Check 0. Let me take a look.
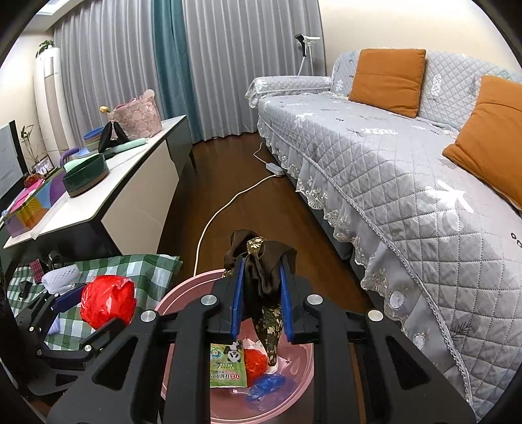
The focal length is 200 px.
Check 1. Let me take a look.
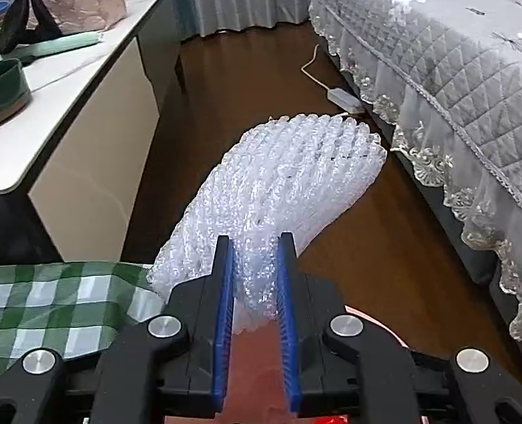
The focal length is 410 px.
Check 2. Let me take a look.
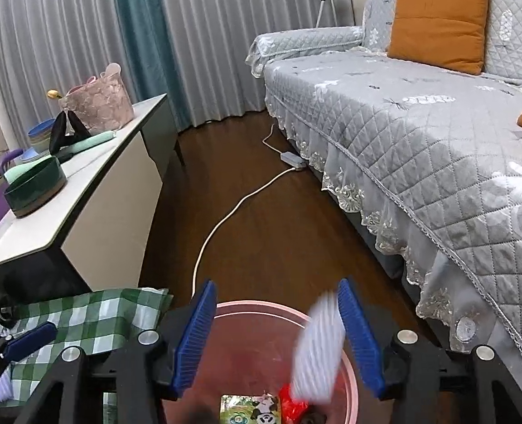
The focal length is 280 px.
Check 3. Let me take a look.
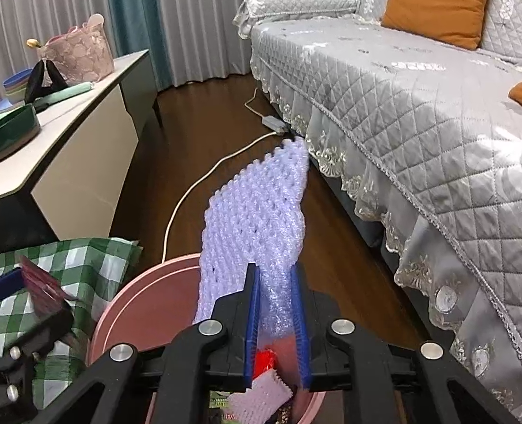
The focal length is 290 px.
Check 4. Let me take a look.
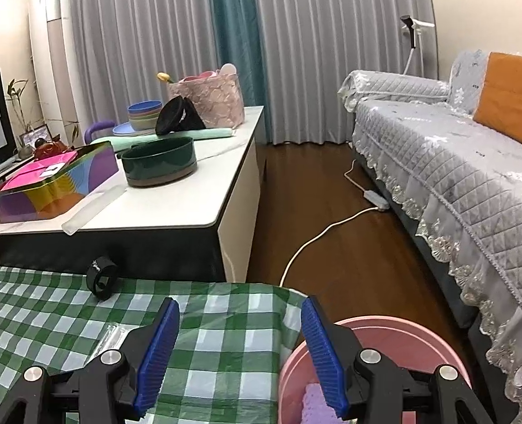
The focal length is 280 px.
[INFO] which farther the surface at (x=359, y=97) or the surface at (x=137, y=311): the surface at (x=359, y=97)
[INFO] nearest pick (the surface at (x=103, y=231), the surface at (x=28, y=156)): the surface at (x=103, y=231)
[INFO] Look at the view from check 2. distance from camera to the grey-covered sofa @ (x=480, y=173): 23.9 cm
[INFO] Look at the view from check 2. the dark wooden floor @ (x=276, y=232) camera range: 86.7 cm
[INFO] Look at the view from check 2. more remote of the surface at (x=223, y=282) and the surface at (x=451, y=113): the surface at (x=223, y=282)
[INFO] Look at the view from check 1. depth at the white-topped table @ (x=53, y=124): 41.0 cm
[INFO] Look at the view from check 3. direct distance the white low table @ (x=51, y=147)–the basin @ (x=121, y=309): 26.9 cm
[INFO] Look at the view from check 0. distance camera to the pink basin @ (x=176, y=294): 29.1 cm
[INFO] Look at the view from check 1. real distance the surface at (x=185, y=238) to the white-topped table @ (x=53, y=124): 36.4 cm
